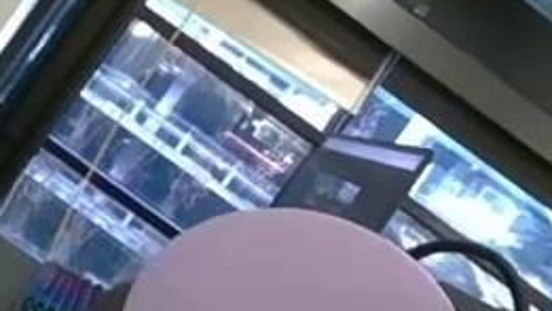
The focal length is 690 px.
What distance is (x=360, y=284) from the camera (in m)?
0.092

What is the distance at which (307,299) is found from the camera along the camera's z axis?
0.295ft

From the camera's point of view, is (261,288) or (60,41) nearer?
(261,288)

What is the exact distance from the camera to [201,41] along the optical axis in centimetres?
360.3

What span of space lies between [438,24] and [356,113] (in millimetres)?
593

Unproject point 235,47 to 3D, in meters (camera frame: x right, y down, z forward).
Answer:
(-0.218, -0.561, 3.607)

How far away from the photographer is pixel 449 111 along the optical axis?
361.5 cm

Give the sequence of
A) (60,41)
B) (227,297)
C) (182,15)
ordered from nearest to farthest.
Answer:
(227,297)
(60,41)
(182,15)

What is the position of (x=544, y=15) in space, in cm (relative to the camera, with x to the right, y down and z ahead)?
(127.1, -66.1, 337.8)

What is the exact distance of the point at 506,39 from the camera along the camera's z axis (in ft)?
11.436

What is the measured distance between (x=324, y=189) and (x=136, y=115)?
2362mm

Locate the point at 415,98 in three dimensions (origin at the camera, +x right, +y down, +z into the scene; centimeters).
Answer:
(71.5, -29.1, 362.0)

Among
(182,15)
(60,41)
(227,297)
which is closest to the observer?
(227,297)

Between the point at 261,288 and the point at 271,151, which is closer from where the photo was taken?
the point at 261,288

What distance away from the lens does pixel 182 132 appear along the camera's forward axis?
3.606 meters

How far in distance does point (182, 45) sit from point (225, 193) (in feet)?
2.664

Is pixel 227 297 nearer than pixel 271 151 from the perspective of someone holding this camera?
Yes

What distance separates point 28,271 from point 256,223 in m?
1.228

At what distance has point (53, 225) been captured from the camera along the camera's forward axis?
353.6 cm

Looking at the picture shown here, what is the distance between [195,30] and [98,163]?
2.862 feet

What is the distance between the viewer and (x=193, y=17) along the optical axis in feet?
11.814

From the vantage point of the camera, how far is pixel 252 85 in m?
3.604

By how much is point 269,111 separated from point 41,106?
3.086 meters
